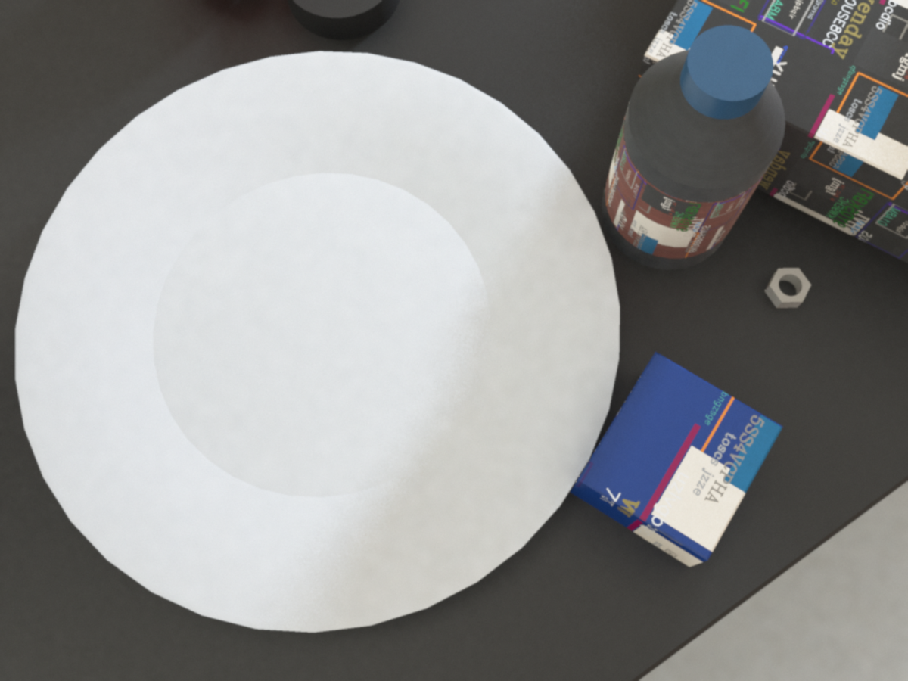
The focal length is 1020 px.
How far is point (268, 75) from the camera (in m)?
0.485
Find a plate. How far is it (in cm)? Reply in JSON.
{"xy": [317, 341], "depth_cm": 46.1}
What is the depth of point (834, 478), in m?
0.443
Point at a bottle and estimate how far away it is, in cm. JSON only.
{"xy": [693, 149], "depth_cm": 37.8}
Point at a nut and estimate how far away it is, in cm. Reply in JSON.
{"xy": [793, 278], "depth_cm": 46.4}
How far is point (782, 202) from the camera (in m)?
0.480
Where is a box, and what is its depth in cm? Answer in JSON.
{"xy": [676, 461], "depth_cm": 41.0}
